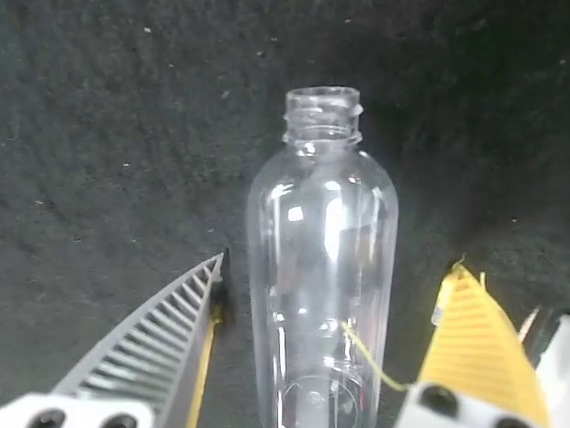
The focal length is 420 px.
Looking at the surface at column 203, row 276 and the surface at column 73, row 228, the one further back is the surface at column 73, row 228.
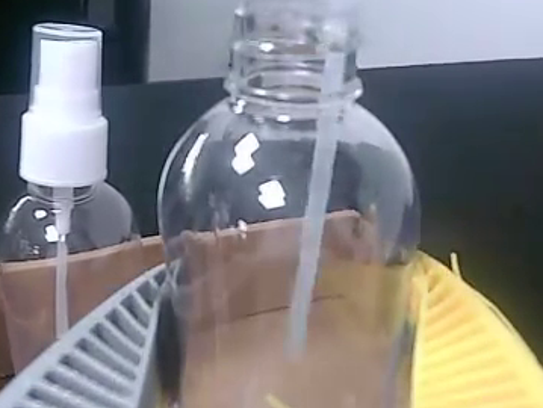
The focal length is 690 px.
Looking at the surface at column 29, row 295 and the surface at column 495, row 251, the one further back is the surface at column 495, row 251.
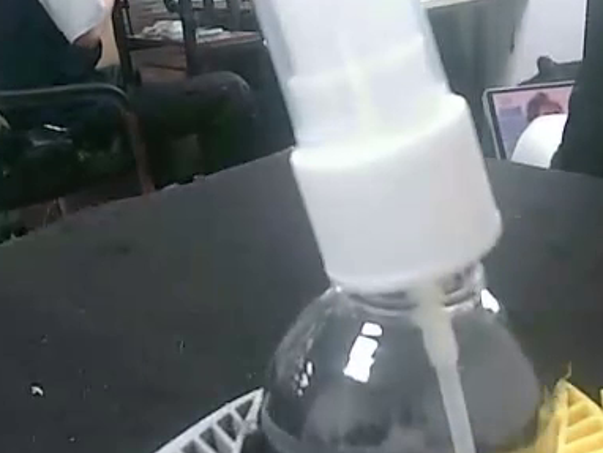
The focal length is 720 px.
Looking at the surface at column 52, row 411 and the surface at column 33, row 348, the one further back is the surface at column 33, row 348.
